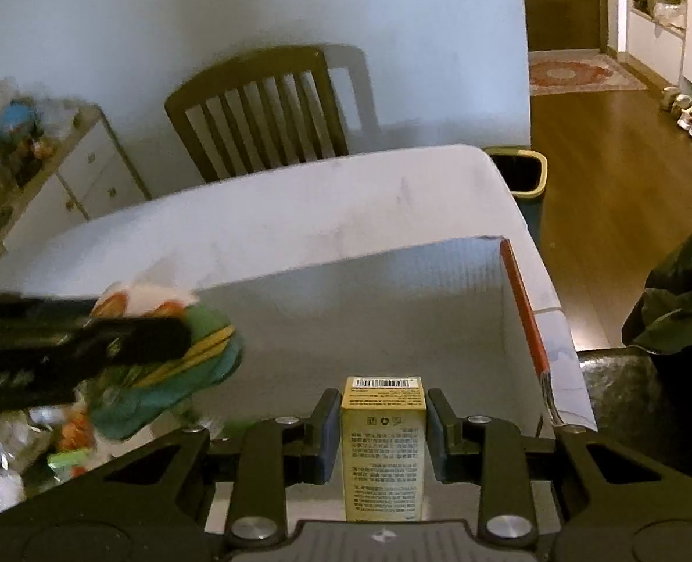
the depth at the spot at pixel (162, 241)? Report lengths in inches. 21.4
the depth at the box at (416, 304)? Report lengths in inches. 11.3
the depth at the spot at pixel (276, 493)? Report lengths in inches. 2.6
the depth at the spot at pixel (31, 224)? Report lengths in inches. 33.9
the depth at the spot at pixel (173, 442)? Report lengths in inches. 3.3
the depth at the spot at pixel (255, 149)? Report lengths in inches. 46.9
